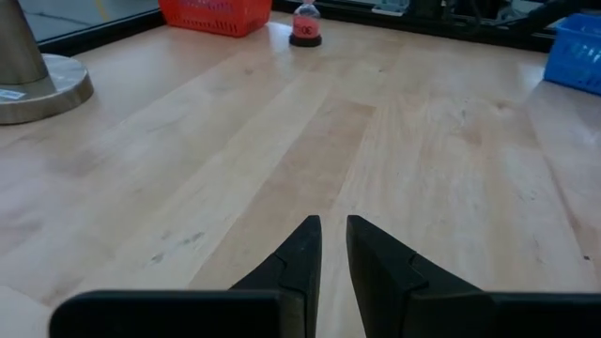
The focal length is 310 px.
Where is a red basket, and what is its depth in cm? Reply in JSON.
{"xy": [232, 18], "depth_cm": 40.9}
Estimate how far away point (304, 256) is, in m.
0.07
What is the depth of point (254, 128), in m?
0.25
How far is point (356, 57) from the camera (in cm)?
38.7
